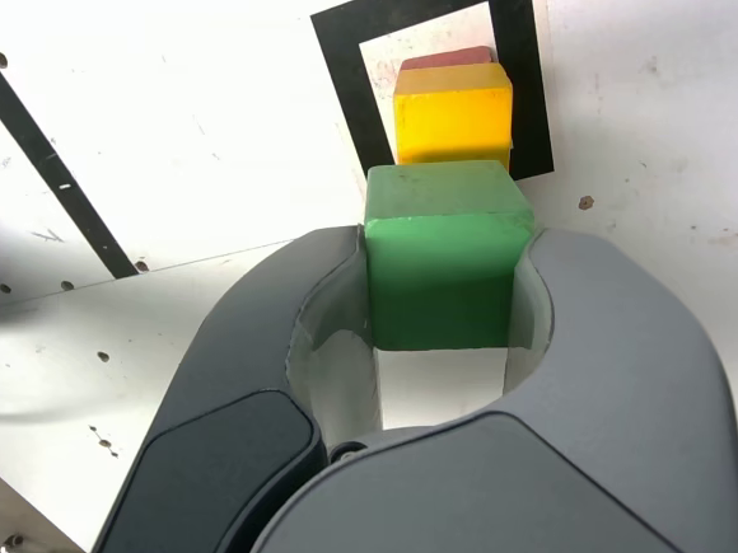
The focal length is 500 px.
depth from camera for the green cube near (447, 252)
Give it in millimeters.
111 mm
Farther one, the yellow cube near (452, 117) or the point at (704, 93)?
the point at (704, 93)
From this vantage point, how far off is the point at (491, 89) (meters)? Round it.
0.16 m
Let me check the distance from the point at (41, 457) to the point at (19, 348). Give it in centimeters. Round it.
15 cm
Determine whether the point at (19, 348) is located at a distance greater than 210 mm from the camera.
yes
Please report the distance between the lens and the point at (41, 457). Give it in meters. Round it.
0.48 m
